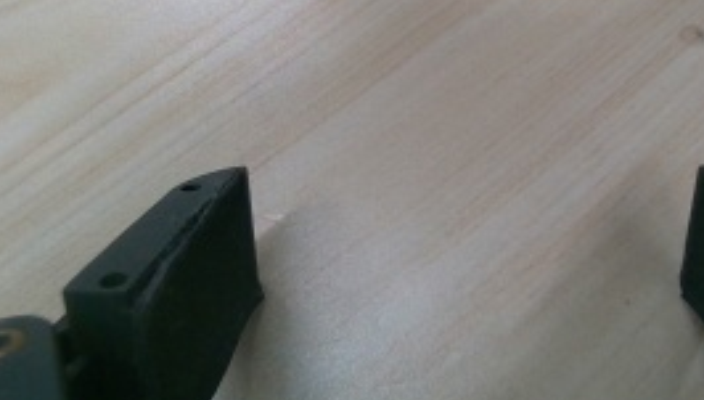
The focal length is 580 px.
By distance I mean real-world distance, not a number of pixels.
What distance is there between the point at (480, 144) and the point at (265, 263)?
5.1 centimeters
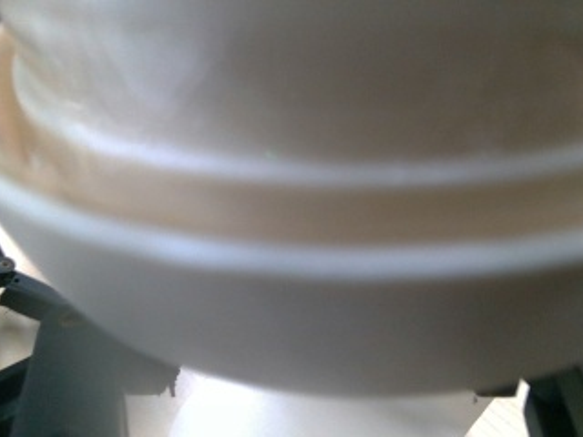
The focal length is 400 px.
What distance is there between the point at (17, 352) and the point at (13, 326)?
2.0 centimeters
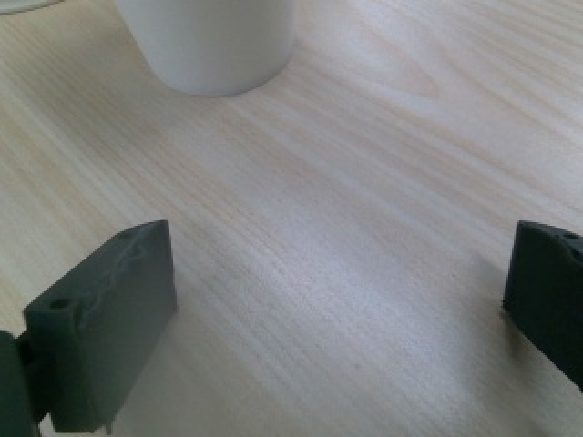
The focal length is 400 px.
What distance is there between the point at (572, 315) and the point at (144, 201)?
13.8 centimeters
